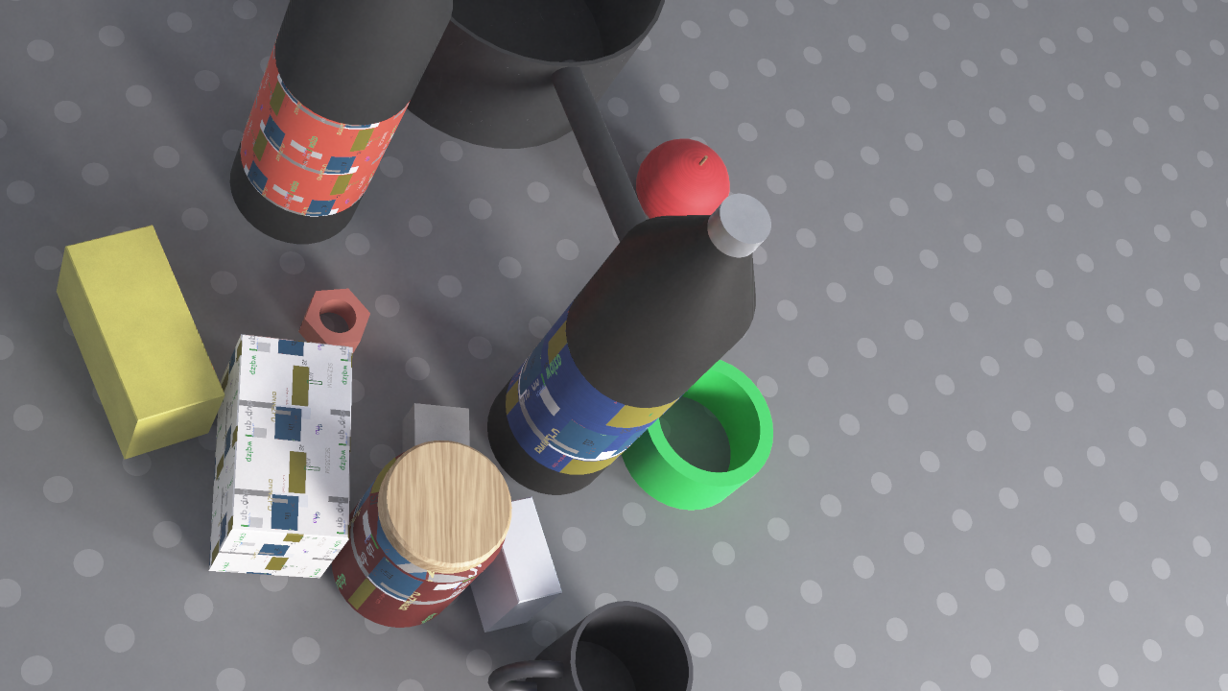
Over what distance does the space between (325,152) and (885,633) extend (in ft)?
1.67

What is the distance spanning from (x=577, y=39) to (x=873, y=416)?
1.202 feet

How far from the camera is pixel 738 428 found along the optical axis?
1.18m

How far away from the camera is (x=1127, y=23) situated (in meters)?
1.54

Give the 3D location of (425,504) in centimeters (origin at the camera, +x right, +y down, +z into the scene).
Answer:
(-10.7, 9.0, 94.9)

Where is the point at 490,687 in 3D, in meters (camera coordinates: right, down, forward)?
(-0.075, 0.207, 1.010)

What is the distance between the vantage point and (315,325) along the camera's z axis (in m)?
1.08

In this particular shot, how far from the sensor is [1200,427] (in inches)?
53.69

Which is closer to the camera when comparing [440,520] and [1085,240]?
[440,520]

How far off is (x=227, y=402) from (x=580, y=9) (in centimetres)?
45.9

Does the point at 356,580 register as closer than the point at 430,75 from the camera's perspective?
Yes

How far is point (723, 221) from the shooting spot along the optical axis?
34.31 inches

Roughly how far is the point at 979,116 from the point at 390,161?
20.81 inches

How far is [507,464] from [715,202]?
0.831ft

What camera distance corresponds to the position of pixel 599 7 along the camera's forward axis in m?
1.29

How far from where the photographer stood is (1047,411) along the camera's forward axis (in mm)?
1310

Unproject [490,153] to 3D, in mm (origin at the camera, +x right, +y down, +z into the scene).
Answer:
(-90, -140, 1216)

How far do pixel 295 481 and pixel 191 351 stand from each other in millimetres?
104

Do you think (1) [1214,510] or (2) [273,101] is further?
(1) [1214,510]

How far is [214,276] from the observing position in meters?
1.09

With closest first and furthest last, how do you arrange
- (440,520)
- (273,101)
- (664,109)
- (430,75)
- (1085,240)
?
(440,520) → (273,101) → (430,75) → (664,109) → (1085,240)

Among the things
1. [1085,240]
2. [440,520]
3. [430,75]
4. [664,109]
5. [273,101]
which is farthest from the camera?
[1085,240]

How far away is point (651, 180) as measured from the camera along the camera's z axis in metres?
1.20
